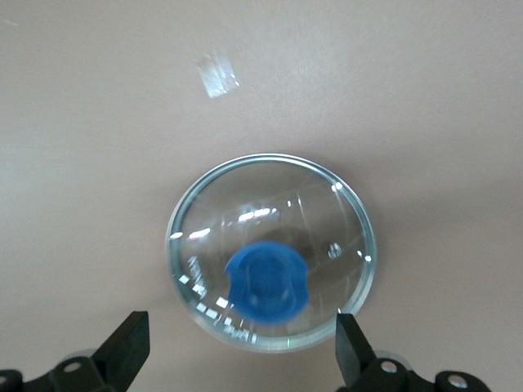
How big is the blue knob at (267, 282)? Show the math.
Real size: about 5.2 cm
Opposite edges: (230, 284), (307, 281)
Apparent size = sqrt((307 - 230)^2 + (284 - 281)^2) = 77 px
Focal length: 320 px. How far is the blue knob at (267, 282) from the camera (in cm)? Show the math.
Distance = focal length * real size / apparent size = 320 * 5.2 / 77 = 21.6 cm
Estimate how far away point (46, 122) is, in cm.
25.1
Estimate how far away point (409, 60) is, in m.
0.23
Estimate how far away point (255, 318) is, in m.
0.22
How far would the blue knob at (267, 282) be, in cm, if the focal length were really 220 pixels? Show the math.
Distance = focal length * real size / apparent size = 220 * 5.2 / 77 = 14.9 cm
